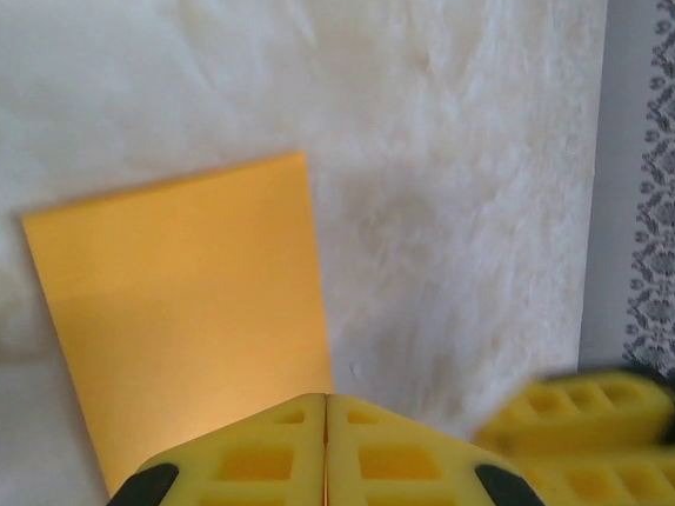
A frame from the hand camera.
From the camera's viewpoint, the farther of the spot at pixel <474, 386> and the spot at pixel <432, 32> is the spot at pixel <474, 386>.
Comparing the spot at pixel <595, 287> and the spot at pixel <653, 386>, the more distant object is the spot at pixel <595, 287>.
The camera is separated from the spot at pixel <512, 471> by 65 mm.
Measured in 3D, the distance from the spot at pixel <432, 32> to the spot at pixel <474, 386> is 231 mm.
